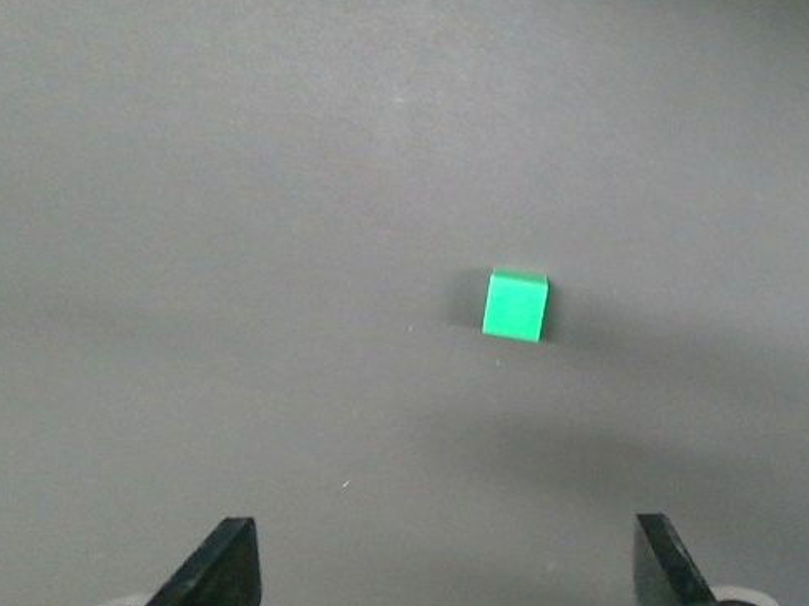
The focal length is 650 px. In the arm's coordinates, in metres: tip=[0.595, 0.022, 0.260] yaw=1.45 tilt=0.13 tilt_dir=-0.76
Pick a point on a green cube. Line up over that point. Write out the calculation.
Green cube: at (514, 307)
Going straight down, the gripper lands at: (503, 330)
Gap right in the picture: about 0.009 m
Gap up in the picture: about 0.021 m
Picture right, in the arm's axes = (cos(yaw), sin(yaw)) = (cos(1.45), sin(1.45)) = (0.121, 0.993)
Picture up, in the arm's axes = (-sin(yaw), cos(yaw)) = (-0.993, 0.121)
Move = gap right * picture right + gap up * picture up = 0.009 * (0.121, 0.993) + 0.021 * (-0.993, 0.121) = (-0.020, 0.011) m
Goal = tip + move = (0.595, 0.022) + (-0.020, 0.011) = (0.575, 0.033) m
Length of the move = sqrt((-0.020)^2 + 0.011^2) = 0.023 m
Lined up before the move (within 0.02 m)? 0.023 >= 0.02, so no
